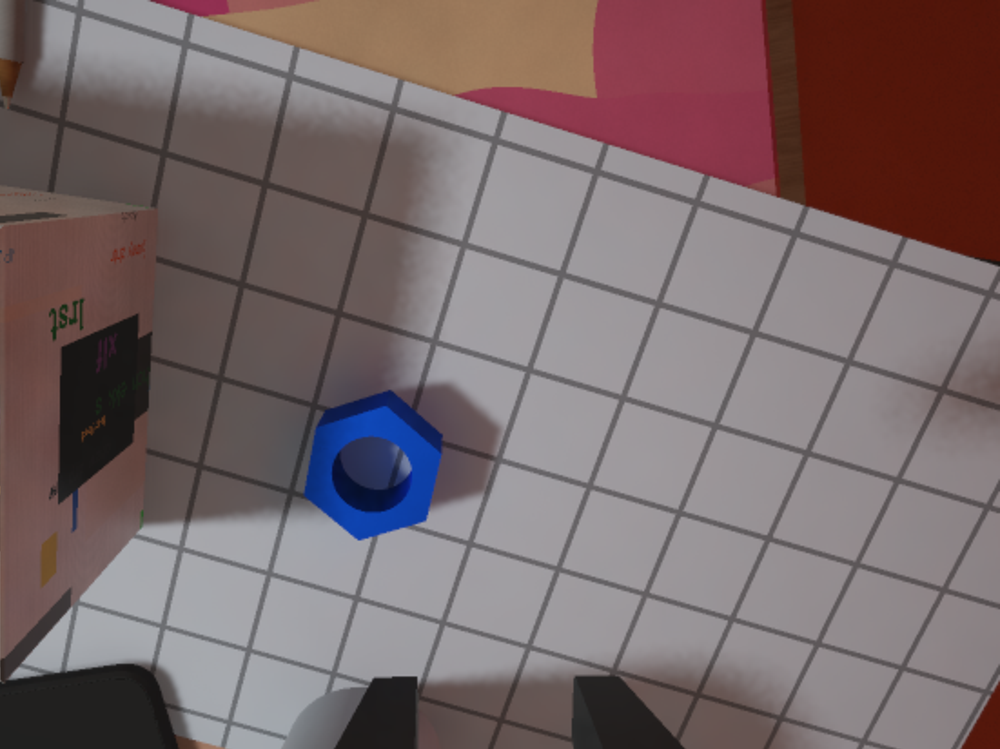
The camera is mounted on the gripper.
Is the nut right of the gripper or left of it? For the nut, it's left.
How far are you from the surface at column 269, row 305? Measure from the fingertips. 6.3 inches away.
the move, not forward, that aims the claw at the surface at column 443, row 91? Move the gripper 0.3 inches to the left and 4.5 inches up.
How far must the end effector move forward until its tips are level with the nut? Approximately 5.1 inches.
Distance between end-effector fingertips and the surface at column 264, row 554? The gap is 6.3 inches.
